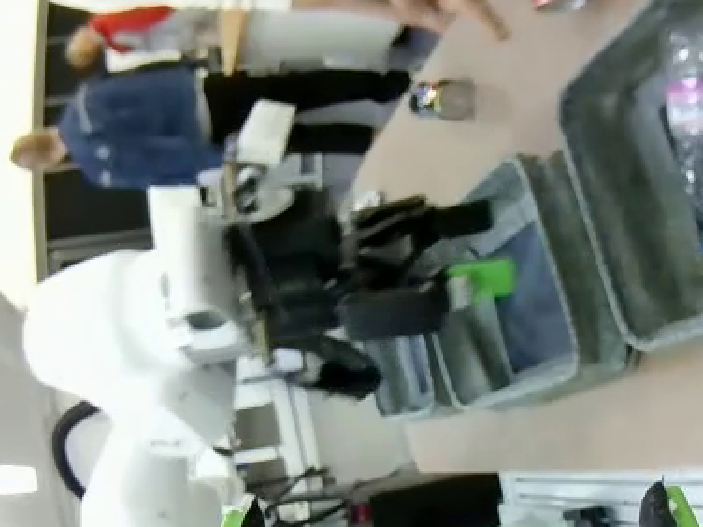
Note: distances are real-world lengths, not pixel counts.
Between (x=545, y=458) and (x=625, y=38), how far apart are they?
52.5 centimetres

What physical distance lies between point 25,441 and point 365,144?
366.3 centimetres

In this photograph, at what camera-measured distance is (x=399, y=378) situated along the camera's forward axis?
3.897ft

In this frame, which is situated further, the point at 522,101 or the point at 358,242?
the point at 522,101

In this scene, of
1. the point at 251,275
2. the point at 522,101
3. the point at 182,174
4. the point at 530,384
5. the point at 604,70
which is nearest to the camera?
the point at 251,275

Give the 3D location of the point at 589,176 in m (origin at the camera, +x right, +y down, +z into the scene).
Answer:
(0.189, -0.072, 0.527)

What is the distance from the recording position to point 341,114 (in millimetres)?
3391

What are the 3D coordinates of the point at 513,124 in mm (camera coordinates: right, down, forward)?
(185, -164, 776)

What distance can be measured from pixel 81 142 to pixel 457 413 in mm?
2328

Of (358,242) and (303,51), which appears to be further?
(303,51)

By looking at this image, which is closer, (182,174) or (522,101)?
(522,101)

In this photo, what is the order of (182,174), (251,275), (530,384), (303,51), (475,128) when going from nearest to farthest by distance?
(251,275) < (530,384) < (475,128) < (182,174) < (303,51)

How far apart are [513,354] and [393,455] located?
142.71 inches

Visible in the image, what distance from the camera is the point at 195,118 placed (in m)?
2.866

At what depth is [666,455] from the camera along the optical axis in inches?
22.20

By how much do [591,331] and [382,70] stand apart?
3.061 meters

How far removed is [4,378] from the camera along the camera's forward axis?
15.835 feet

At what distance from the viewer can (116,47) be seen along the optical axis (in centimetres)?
472.8

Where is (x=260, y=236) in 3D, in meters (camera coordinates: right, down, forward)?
(-0.055, -0.017, 0.413)

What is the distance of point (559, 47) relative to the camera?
0.667 meters

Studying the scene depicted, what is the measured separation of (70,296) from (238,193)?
0.500ft

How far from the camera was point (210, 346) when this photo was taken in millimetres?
424

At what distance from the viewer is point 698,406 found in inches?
20.48
